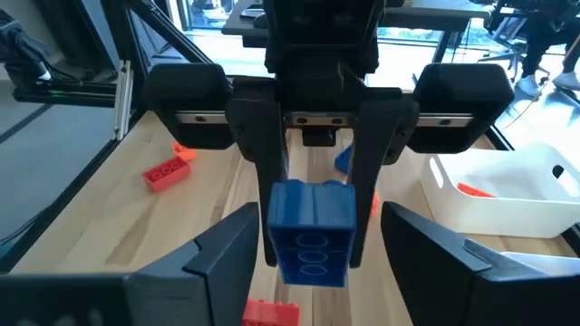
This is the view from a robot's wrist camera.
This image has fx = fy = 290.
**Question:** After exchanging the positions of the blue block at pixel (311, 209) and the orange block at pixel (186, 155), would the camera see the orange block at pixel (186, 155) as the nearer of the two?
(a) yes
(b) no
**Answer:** (a) yes

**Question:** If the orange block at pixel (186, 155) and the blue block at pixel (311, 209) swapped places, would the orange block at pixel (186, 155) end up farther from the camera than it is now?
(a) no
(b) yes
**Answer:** (a) no

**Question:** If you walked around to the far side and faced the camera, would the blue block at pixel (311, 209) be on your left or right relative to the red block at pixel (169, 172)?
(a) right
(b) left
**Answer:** (b) left

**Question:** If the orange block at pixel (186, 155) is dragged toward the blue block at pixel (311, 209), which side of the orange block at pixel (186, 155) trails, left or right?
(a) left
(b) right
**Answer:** (a) left

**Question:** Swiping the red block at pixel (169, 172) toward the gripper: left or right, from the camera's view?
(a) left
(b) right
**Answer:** (b) right

